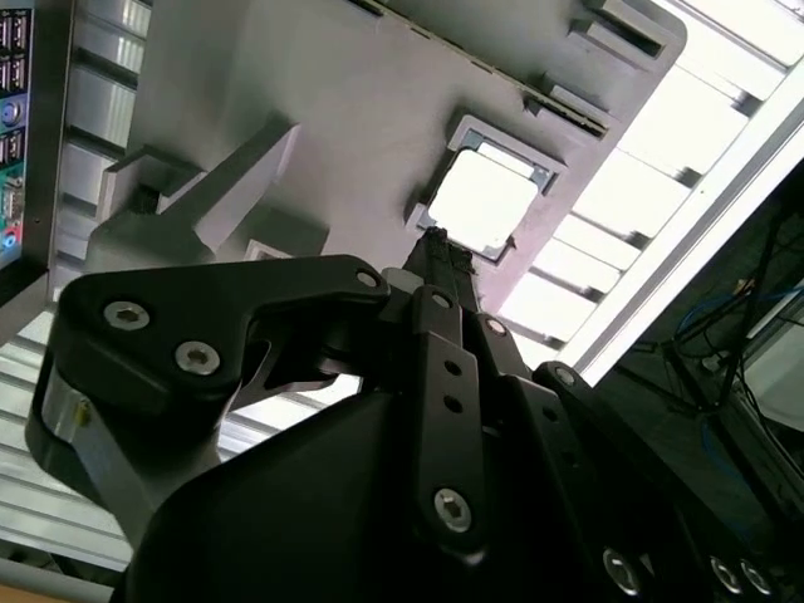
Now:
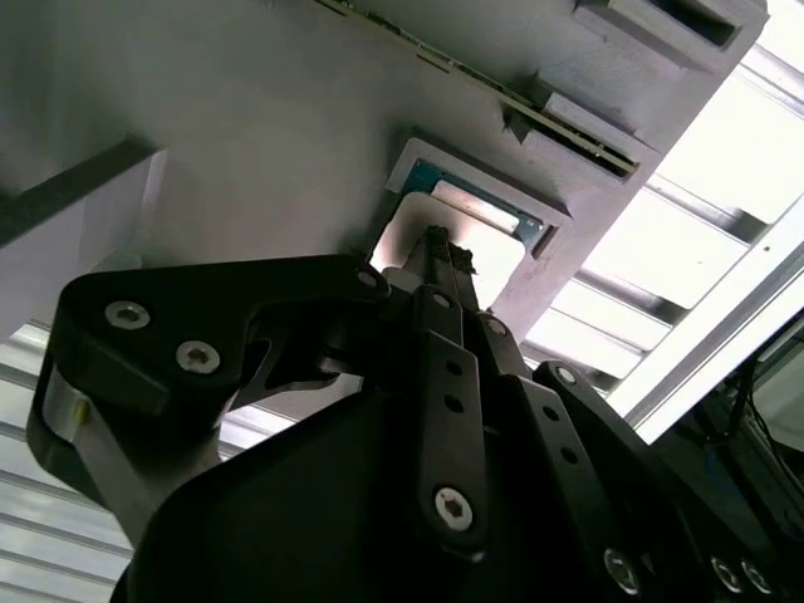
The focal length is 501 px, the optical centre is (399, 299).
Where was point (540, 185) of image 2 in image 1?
[548, 145]
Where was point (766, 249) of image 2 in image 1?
[702, 192]
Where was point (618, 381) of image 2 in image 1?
[603, 295]
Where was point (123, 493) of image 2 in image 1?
on the gripper
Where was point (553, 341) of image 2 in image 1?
[553, 265]
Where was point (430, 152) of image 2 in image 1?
[477, 124]
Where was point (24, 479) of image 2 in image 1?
hidden
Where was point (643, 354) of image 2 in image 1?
[621, 273]
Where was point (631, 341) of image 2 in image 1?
[611, 263]
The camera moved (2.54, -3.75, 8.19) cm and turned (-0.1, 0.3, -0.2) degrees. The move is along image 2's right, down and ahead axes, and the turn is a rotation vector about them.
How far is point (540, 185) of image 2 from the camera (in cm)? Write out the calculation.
Match in image 1: (548, 145)
Lens distortion: small
Corrected for the turn = (548, 145) rotated by (0.1, -0.3, 0.2) degrees = (546, 145)
Shift in y = 145 - 185 = -40 px
Pixels from centre = 145 - 299 = -154 px
Depth = (focal length * move down - pixels from centre * move ahead) / shift = (501 * (-3.75) - (-154) * 8.19) / (-40) = (-1878.75 - (-1261.26)) / (-40) = -617.49 / (-40) = 15.4 cm
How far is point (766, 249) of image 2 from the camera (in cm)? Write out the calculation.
Match in image 1: (702, 192)
Lens distortion: small
Corrected for the turn = (702, 192) rotated by (0.1, -0.3, 0.2) degrees = (699, 192)
Shift in x = 699 - 766 = -67 px
Pixels from centre = 699 - 399 = 300 px
Depth = (focal length * move right - pixels from centre * move ahead) / shift = (501 * 2.54 - 300 * 8.19) / (-67) = (1272.54 - 2457) / (-67) = -1184.46 / (-67) = 17.7 cm
